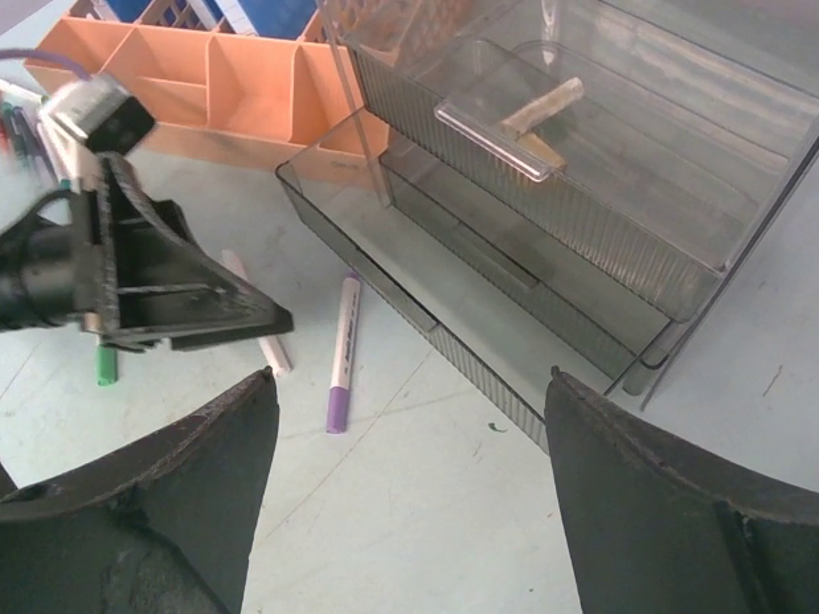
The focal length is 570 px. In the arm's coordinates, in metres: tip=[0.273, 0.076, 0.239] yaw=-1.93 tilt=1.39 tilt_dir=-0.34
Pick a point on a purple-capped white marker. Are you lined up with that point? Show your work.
Purple-capped white marker: at (351, 287)
Going straight down, the gripper lands at: (463, 521)
Gap right in the picture ≈ -0.077 m
Gap up in the picture ≈ 0.167 m
Picture right, in the arm's axes = (cos(yaw), sin(yaw)) = (cos(-1.93), sin(-1.93)) = (-0.352, -0.936)
Picture up, in the arm's axes = (-sin(yaw), cos(yaw)) = (0.936, -0.352)
Move = gap right × picture right + gap up × picture up = -0.077 × (-0.352, -0.936) + 0.167 × (0.936, -0.352) = (0.183, 0.013) m
Goal = tip + move = (0.273, 0.076) + (0.183, 0.013) = (0.456, 0.089) m
Distance to move = √(0.183² + 0.013²) = 0.183 m
Lined up (within 0.02 m)? 0.183 ≥ 0.02, so no
